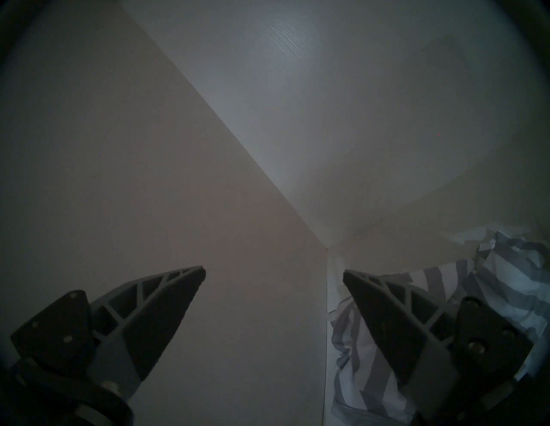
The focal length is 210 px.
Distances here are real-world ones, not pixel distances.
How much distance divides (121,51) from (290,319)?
531 mm

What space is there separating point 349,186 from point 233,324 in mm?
357

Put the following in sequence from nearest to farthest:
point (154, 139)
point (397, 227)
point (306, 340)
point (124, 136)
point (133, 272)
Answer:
point (133, 272)
point (124, 136)
point (154, 139)
point (306, 340)
point (397, 227)

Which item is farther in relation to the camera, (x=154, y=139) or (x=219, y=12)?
(x=219, y=12)

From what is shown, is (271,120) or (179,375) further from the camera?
(271,120)

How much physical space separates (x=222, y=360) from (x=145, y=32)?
1.991 ft

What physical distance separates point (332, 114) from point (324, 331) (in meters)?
0.412

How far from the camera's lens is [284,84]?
0.384 meters

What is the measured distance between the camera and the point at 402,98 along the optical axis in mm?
356

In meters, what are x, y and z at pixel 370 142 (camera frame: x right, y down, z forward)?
(0.195, -0.140, 0.403)

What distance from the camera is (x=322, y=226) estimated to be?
0.510 m

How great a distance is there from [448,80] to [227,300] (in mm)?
534

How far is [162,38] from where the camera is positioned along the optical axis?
36.6cm

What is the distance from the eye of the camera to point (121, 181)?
213 mm

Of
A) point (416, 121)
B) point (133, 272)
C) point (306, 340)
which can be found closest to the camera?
point (133, 272)

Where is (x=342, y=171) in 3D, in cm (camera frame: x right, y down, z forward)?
(14.7, -8.7, 44.1)

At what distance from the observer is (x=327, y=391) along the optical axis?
0.273 m

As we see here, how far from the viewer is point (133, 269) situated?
0.610ft

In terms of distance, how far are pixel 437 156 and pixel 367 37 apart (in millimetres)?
269

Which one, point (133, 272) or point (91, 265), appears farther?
point (133, 272)

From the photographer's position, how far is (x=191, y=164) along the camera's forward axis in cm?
31.1

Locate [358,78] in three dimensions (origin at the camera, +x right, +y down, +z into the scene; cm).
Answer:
(15.8, -24.6, 35.6)

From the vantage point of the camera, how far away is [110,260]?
17.2cm
